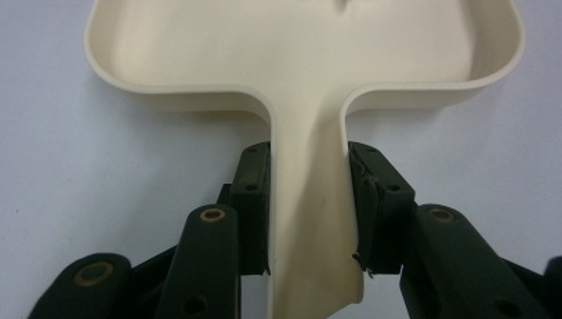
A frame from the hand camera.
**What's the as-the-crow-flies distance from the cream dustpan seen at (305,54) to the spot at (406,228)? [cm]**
9.3

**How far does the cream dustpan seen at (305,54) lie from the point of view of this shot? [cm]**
13.7

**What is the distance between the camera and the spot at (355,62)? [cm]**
13.7

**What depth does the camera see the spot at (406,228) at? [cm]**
7.3

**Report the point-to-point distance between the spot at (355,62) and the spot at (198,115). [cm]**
7.8

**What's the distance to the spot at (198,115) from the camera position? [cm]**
14.3

